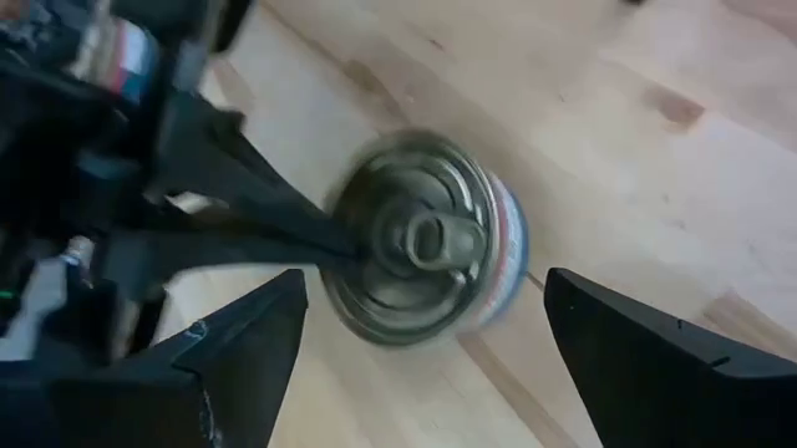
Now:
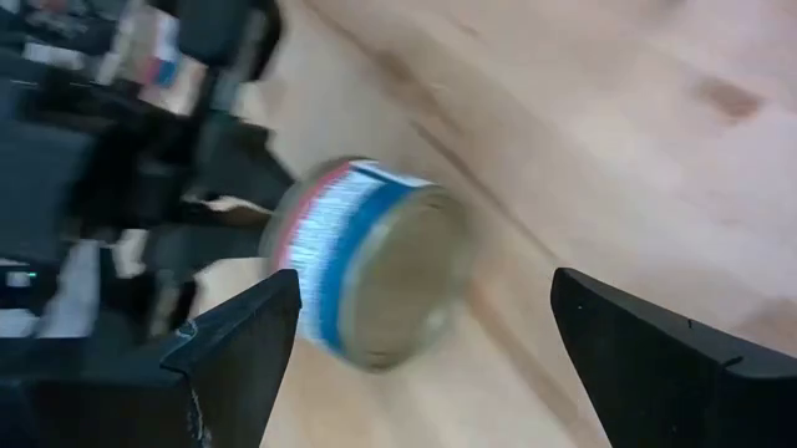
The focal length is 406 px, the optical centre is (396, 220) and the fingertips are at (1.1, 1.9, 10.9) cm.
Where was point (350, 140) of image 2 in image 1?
[319, 153]
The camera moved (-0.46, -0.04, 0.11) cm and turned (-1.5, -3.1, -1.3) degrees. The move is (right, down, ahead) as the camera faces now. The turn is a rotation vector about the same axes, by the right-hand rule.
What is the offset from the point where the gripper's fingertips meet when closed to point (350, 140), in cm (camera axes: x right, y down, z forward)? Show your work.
Match in image 1: (319, 153)
Lens distortion: small
Without the rotation = (319, 153) rotated by (1.5, 3.1, 1.3) degrees = (343, 141)
Parallax in x = 343 - 350 = -7 px, too small to triangulate
Depth: about 25.4 cm
Right of the camera = (x - centre x) * depth / focal length = (350 - 396) * 25.4 / 406 = -2.9 cm
Down from the camera = (y - centre y) * depth / focal length = (140 - 220) * 25.4 / 406 = -5.0 cm
Offset = (right, down, depth) - fingertips = (-2.9, -5.0, 25.4) - (1.1, 1.9, 10.9) = (-4.0, -6.9, 14.5) cm
Would closing now pinch that exact spot? no
